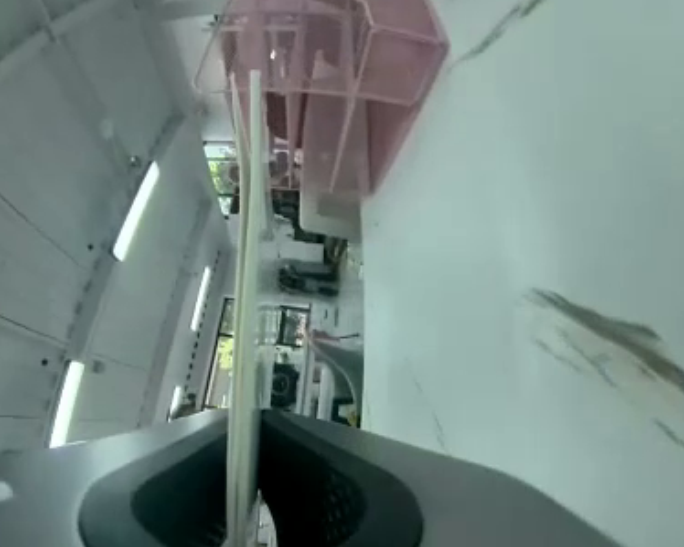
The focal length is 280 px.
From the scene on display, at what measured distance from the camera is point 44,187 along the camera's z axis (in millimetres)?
1271

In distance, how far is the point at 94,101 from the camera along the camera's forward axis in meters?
1.584

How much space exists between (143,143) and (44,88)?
1.486 metres

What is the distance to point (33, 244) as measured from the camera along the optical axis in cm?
124.4

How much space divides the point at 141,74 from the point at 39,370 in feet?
10.590

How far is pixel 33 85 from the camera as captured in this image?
92.9 centimetres

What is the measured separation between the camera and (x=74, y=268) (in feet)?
5.635

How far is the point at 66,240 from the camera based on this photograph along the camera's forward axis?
1597mm

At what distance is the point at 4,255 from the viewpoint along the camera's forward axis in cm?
98.7

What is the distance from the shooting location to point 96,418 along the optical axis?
2094 mm

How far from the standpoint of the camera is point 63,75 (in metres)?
1.162

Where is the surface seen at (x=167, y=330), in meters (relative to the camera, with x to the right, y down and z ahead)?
(-2.644, 0.896, 3.644)

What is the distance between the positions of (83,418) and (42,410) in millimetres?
643

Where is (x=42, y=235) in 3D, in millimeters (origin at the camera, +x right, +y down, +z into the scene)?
(-2229, -321, 1323)

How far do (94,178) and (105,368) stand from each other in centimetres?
211.3

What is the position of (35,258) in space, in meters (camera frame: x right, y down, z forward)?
(-2.252, -0.128, 1.274)

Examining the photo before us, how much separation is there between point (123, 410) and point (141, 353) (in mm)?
837
